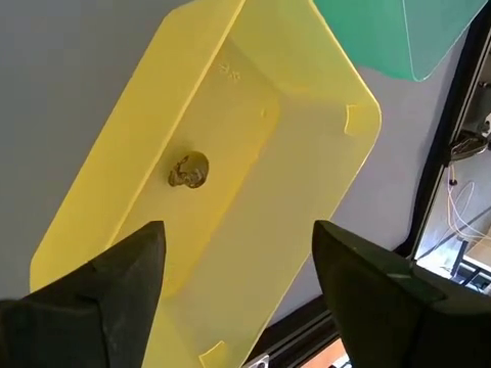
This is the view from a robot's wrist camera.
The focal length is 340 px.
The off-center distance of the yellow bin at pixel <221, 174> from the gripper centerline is 0.003 metres left.
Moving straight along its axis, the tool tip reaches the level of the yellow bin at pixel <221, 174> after 0.114 metres.
